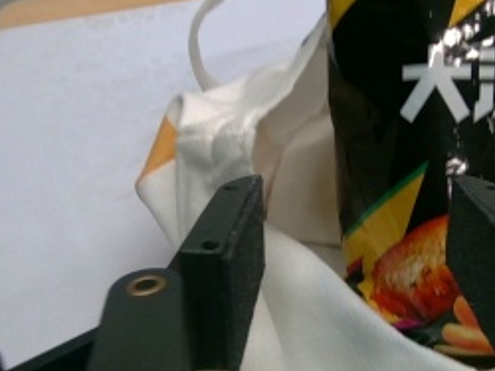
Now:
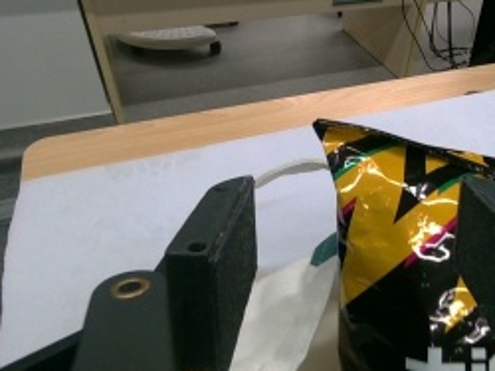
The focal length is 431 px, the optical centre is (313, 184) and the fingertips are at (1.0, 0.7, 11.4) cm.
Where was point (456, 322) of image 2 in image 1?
[460, 17]
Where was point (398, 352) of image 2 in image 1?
[396, 63]
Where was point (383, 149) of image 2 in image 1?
out of view
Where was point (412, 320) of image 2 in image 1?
[409, 20]
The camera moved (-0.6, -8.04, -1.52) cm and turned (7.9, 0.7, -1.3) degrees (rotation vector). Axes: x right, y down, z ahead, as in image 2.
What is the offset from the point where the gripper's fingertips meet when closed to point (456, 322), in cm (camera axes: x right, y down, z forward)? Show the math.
In image 1: (460, 17)
Lens distortion: small
With the camera's turn undone = (460, 17) rotated by (-7.9, -0.7, 1.3) degrees = (451, 86)
Disparity in y = 86 − 322 = -236 px
Pixels from centre = 86 − 184 = -98 px
Depth = (focal length × move down − pixels from centre × move ahead) / disparity = (431 × (-8.04) − (-98) × (-1.52)) / (-236) = (-3465.24 − 148.96) / (-236) = -3614.2 / (-236) = 15.3 cm
Right of the camera = (x − centre x) × depth / focal length = (456 − 313) × 15.3 / 431 = 5.1 cm
Down from the camera = (y − centre y) × depth / focal length = (322 − 184) × 15.3 / 431 = 4.9 cm
From the fingertips = (right, down, depth) − fingertips = (5.1, 4.9, 15.3) − (1.0, 0.7, 11.4) = (4.1, 4.2, 3.9) cm
If I closed now, would that point be between the fingertips? no
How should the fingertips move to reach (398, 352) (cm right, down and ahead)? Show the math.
In image 1: (396, 63)
Lens distortion: small
With the camera's turn undone = (396, 63) rotated by (-7.9, -0.7, 1.3) degrees = (390, 127)
Disparity in y = 127 − 352 = -225 px
Pixels from centre = 127 − 184 = -57 px
Depth = (focal length × move down − pixels from centre × move ahead) / disparity = (431 × (-8.04) − (-57) × (-1.52)) / (-225) = (-3465.24 − 86.64) / (-225) = -3551.88 / (-225) = 15.8 cm
Right of the camera = (x − centre x) × depth / focal length = (398 − 313) × 15.8 / 431 = 3.1 cm
Down from the camera = (y − centre y) × depth / focal length = (352 − 184) × 15.8 / 431 = 6.2 cm
From the fingertips = (right, down, depth) − fingertips = (3.1, 6.2, 15.8) − (1.0, 0.7, 11.4) = (2.1, 5.5, 4.4) cm
If I closed now, would that point be between the fingertips? no
